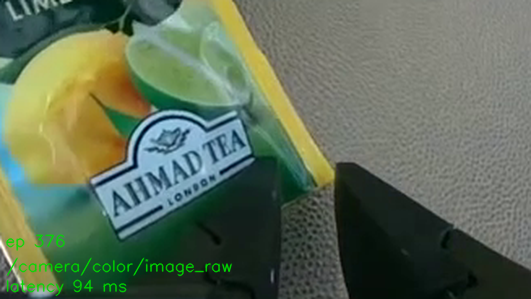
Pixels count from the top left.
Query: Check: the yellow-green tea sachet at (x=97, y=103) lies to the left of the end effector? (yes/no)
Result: Yes
